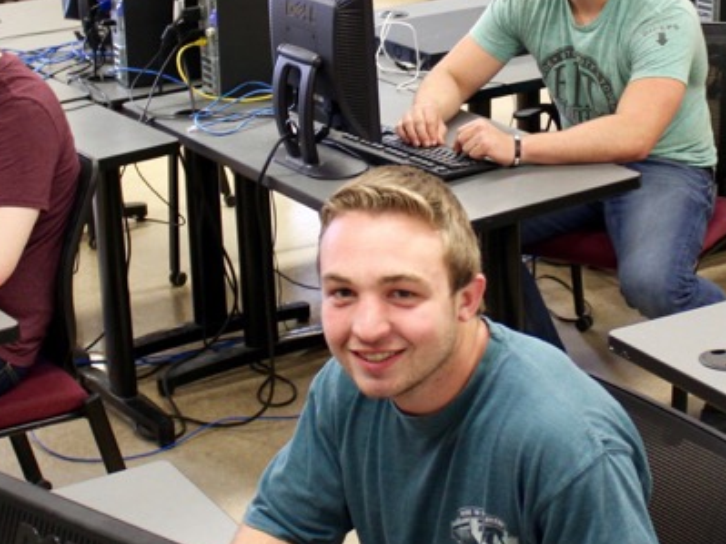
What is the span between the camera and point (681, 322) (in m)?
2.74

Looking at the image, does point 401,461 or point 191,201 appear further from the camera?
point 191,201

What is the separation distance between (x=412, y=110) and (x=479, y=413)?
1.99 m

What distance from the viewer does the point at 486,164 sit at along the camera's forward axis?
3.52m

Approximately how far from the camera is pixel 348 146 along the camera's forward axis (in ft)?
11.9

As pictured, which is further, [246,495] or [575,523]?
[246,495]

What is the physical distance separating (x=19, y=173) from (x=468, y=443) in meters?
1.45

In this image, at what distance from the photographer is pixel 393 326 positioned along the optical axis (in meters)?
1.72

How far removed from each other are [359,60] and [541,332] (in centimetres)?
78

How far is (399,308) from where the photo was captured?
68.1 inches

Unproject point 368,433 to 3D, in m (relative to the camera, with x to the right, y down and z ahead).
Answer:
(0.01, 0.19, 1.91)

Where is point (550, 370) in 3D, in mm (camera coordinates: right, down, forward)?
(207, 108, 1811)

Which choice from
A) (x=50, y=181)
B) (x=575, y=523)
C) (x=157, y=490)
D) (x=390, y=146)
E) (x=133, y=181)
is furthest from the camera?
(x=133, y=181)

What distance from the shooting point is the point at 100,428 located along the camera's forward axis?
3196mm

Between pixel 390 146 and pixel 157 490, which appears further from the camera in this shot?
pixel 390 146

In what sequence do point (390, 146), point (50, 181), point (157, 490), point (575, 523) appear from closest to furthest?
point (575, 523) → point (157, 490) → point (50, 181) → point (390, 146)

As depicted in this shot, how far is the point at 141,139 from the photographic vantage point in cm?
382

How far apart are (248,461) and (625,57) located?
4.17ft

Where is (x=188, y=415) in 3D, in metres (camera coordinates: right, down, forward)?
(-0.43, 0.35, 4.09)

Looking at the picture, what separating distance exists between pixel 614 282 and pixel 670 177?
3.45ft

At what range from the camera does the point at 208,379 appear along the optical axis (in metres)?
4.26

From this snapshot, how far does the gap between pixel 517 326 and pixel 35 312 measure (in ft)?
3.60

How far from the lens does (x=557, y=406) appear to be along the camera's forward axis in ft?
5.78
